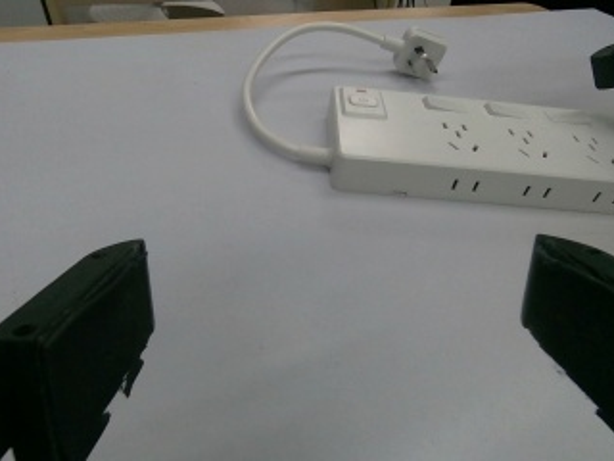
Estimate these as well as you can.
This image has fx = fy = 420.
The distance between the camera and the power strip at pixel (430,146) comes out to 245 mm.
Along the camera's viewing axis, the plug at pixel (421,50) is 346 mm out.
The breadth of the plug at pixel (421,50) is about 37 mm.
